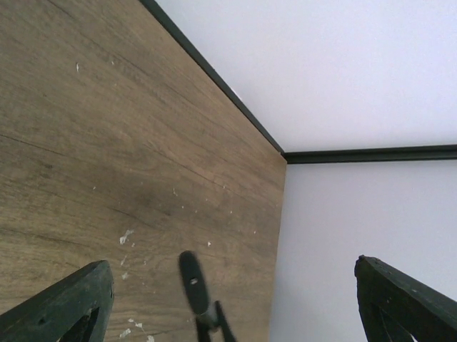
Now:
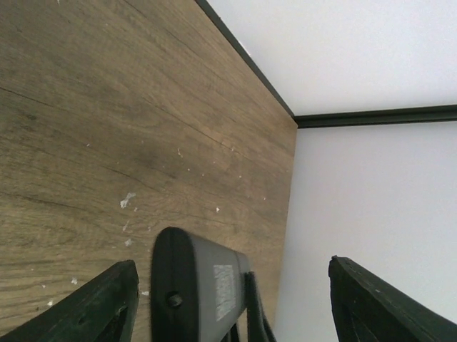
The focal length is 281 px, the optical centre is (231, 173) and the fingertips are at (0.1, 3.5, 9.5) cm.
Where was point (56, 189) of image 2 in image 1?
[64, 228]
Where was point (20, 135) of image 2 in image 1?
[38, 181]
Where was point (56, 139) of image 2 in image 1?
[67, 184]
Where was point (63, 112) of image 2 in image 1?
[75, 161]
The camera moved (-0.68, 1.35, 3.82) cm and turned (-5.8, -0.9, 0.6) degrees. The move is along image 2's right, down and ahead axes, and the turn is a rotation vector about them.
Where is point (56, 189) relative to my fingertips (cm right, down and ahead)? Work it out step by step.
In image 1: (64, 228)
Lens distortion: small
Corrected for the turn = (64, 228) rotated by (5.8, 0.9, -0.6) degrees = (73, 200)
Parallax in x = 73 − 56 = 17 px
Pixels from centre = 73 − 231 = -158 px
Depth = (focal length × move right − pixels from centre × move ahead) / parallax = (281 × (-0.68) − (-158) × 3.82) / 17 = (-191.08 − (-603.56)) / 17 = 412.48 / 17 = 24.3 cm
Right of the camera ≈ -15.4 cm
Down from the camera ≈ 1.4 cm
From the fingertips = (right, down, depth) − fingertips = (-15.4, 1.4, 24.3) − (0.1, 3.5, 9.5) = (-15.5, -2.1, 14.8) cm
Between the fingers? no
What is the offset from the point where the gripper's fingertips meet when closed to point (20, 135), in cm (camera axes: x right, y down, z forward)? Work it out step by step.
In image 1: (38, 181)
Lens distortion: small
Corrected for the turn = (38, 181) rotated by (5.8, 0.9, -0.6) degrees = (44, 155)
Parallax in x = 44 − 20 = 24 px
Pixels from centre = 44 − 231 = -187 px
Depth = (focal length × move right − pixels from centre × move ahead) / parallax = (281 × (-0.68) − (-187) × 3.82) / 24 = (-191.08 − (-714.34)) / 24 = 523.26 / 24 = 21.8 cm
Right of the camera ≈ -16.6 cm
Down from the camera ≈ -3.0 cm
From the fingertips = (right, down, depth) − fingertips = (-16.6, -3.0, 21.8) − (0.1, 3.5, 9.5) = (-16.7, -6.5, 12.3) cm
Between the fingers? no
